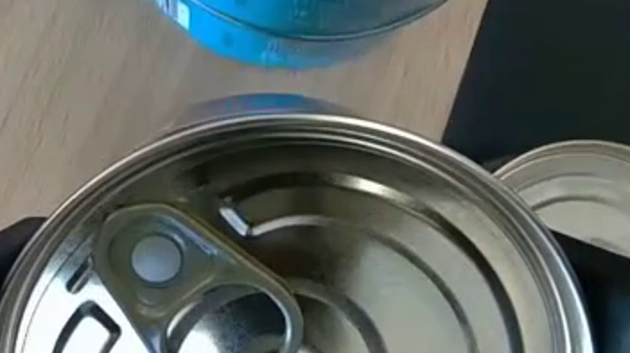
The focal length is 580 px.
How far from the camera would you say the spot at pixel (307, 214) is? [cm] About 8.2 cm from the camera.
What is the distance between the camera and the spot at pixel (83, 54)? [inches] Approximately 5.1 in.
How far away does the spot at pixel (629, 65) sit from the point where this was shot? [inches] 8.4 in, roughly.
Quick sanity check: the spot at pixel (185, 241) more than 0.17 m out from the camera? No
